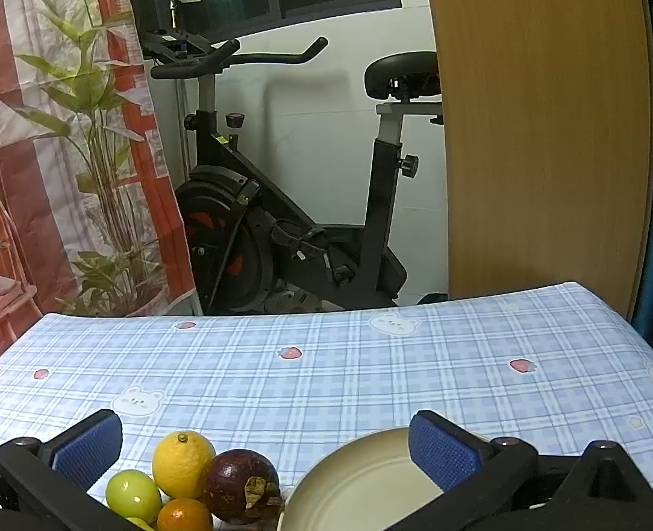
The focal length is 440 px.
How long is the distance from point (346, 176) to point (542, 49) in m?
0.946

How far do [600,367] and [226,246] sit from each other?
3.690 ft

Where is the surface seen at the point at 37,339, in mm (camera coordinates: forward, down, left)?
(602, 112, 457)

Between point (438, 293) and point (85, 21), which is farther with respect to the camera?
point (438, 293)

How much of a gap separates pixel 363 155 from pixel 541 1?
907mm

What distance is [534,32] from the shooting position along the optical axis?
0.487m

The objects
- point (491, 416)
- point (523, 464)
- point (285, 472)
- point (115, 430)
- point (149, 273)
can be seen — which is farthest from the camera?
point (149, 273)

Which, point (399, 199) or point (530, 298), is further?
point (399, 199)

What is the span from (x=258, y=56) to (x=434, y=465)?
54.27 inches

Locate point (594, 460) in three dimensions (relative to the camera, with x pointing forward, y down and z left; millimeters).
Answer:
(74, 38, -57)

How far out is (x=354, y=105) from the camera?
1.294 metres

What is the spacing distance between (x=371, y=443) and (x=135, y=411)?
0.857 ft

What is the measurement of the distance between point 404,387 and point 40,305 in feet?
3.028

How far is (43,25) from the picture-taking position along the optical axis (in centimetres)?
82.3

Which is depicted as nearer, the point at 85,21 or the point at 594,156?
the point at 594,156

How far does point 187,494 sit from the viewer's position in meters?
0.304

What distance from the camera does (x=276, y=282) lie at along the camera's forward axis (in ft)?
4.585

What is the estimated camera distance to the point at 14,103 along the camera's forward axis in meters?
0.805

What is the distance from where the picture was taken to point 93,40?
950 mm

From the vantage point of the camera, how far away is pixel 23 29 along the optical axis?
2.553 feet

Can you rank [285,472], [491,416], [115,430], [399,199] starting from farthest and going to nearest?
1. [399,199]
2. [491,416]
3. [285,472]
4. [115,430]

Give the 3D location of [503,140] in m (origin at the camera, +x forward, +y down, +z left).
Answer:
(0.574, -0.174, -0.248)

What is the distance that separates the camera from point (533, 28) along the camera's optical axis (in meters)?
0.484
